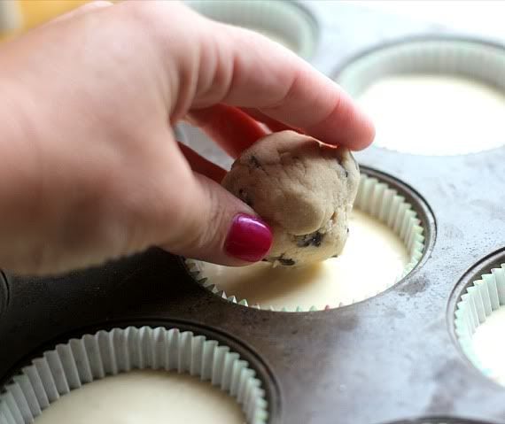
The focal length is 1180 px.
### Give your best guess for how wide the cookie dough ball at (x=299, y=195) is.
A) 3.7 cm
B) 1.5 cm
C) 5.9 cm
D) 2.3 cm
A

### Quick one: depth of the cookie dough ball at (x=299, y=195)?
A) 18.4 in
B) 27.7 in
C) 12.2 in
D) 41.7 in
C

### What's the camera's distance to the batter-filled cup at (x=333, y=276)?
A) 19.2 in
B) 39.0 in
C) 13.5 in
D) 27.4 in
C

